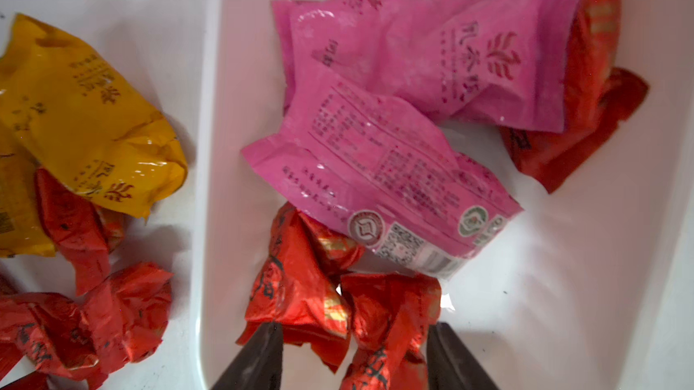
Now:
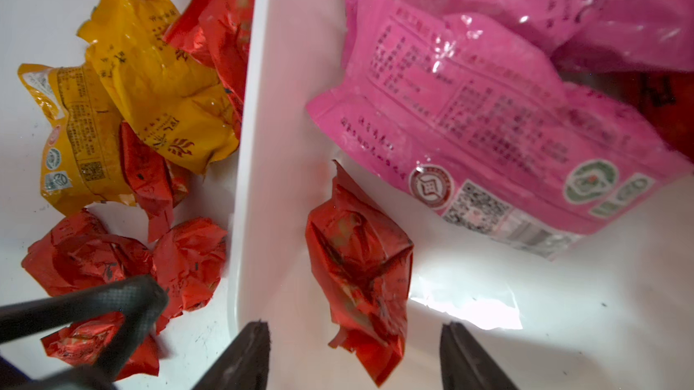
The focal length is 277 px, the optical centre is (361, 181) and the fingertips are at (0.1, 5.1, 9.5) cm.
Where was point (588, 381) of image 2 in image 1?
[499, 353]
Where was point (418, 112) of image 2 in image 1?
[357, 167]
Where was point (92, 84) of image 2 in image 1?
out of view
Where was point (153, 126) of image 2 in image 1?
[84, 175]
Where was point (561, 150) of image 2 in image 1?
[456, 199]
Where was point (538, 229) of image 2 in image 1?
[442, 257]
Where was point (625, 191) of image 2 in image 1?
[491, 226]
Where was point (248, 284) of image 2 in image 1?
[209, 321]
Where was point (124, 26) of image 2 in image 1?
[39, 76]
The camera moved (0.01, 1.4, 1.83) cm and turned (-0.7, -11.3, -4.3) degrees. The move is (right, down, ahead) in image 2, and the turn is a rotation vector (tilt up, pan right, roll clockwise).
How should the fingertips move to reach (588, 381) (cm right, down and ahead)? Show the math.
Match in image 1: (499, 353)
Lens distortion: small
Corrected for the turn = (499, 353) rotated by (0.7, 11.3, 4.3) degrees = (558, 383)
Parallax in x = 558 - 588 = -30 px
Pixels from centre = 558 - 361 = 197 px
Depth = (focal length * move right - pixels from centre * move ahead) / parallax = (277 * 0.01 - 197 * 1.83) / (-30) = (2.77 - 360.51) / (-30) = -357.74 / (-30) = 11.9 cm
Right of the camera ~ 9.8 cm
Down from the camera ~ 8.0 cm
From the fingertips = (right, down, depth) - fingertips = (9.8, 8.0, 11.9) - (0.1, 5.1, 9.5) = (9.7, 2.9, 2.4) cm
Between the fingers? no
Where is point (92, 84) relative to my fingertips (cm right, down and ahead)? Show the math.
Match in image 1: out of view, so can't triangulate
Depth by eye ~ 20.3 cm
Right of the camera ~ -19.8 cm
Down from the camera ~ -6.7 cm
From the fingertips = (right, down, depth) - fingertips = (-19.8, -6.7, 20.3) - (0.1, 5.1, 9.5) = (-19.9, -11.8, 10.8) cm
Between the fingers? no
